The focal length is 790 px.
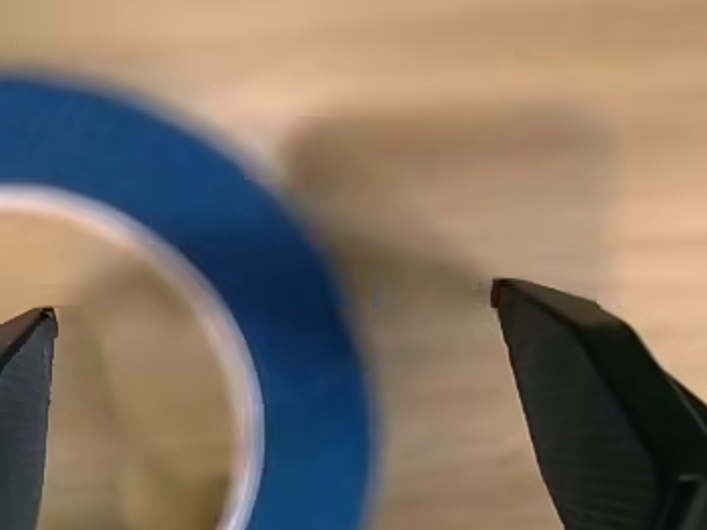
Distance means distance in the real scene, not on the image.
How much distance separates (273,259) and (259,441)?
3.5 centimetres

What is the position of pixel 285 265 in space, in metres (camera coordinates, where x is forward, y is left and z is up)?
(0.145, 0.013, 0.000)

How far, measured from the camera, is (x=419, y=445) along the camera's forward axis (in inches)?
5.97

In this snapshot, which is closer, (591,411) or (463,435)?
(591,411)

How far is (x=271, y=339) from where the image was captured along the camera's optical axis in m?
0.15

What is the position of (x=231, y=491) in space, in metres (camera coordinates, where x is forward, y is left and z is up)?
(0.150, 0.024, -0.044)

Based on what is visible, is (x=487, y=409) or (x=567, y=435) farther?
(x=487, y=409)

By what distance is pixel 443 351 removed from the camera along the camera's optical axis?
5.92 inches

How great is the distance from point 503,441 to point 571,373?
0.156 ft

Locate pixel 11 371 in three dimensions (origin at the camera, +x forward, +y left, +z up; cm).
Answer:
(10.0, 4.6, -1.4)

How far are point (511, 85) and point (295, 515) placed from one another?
0.09m

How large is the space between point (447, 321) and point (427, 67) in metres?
0.05

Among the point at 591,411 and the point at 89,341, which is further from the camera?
the point at 89,341

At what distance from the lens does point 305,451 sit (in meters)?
0.15

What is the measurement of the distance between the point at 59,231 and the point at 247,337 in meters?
0.04

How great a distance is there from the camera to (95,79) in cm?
13.8

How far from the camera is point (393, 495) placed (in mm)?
152

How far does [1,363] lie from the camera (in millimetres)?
98

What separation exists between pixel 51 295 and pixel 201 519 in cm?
5.3

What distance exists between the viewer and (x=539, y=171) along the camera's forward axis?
0.15 m

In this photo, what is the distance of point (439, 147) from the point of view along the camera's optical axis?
0.478ft
